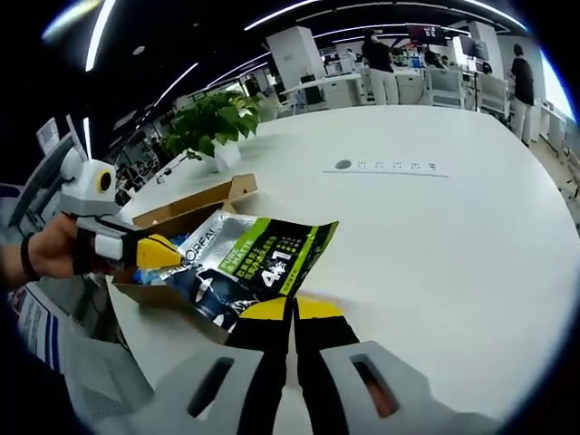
Query: Which is further off, point (207, 249) or point (433, 178)?
Result: point (433, 178)
Query: Say the depth of point (277, 82). I need it in millimeters.
Result: 4651 millimeters
Query: What is the direct line distance between point (141, 222) and point (157, 218)? I need it in millimeters.
Result: 56 millimeters
Query: Estimate the camera's range to point (437, 320). I need it in millimeters.
Result: 142 millimeters
